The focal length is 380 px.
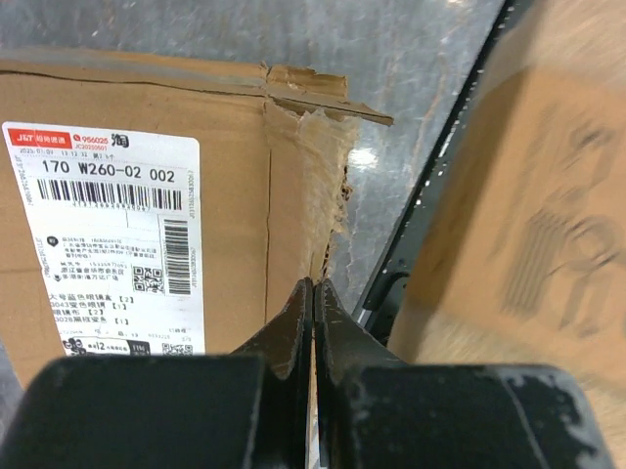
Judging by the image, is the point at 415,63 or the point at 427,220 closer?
the point at 415,63

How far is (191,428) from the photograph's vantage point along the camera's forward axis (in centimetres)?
3.0

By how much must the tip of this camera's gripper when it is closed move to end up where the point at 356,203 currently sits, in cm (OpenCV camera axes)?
(3.4, -4.6, 18.2)

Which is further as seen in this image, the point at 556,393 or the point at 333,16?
the point at 333,16

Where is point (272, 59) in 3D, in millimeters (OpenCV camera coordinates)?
(-31, -120, 258)

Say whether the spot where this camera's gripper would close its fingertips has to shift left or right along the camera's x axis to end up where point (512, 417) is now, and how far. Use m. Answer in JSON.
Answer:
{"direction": "right", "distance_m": 0.017}

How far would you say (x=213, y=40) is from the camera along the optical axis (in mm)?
246

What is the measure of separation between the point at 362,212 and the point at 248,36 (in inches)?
6.45

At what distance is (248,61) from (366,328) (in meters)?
0.28

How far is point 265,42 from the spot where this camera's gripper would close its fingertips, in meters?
0.18

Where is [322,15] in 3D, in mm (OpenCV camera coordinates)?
(2, -147, 252)

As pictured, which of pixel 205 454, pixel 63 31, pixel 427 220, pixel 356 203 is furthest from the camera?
pixel 427 220

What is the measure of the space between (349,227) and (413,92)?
122 millimetres

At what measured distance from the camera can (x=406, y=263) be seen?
0.38 metres

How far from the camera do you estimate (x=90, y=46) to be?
23.3 centimetres

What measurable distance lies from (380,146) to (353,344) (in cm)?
24.9

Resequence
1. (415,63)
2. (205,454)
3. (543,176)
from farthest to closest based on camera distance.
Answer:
1. (415,63)
2. (543,176)
3. (205,454)

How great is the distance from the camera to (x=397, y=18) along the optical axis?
263mm

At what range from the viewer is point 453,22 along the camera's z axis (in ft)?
0.89

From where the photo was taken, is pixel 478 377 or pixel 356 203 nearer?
pixel 478 377

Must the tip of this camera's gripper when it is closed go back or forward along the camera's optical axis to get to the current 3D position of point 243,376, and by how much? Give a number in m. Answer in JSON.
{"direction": "back", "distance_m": 0.116}

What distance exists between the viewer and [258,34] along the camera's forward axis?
0.25 metres

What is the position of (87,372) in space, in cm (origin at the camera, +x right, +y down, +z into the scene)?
(-2.0, 1.2, 3.3)

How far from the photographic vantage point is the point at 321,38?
25.9cm

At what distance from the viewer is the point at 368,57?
0.27 m
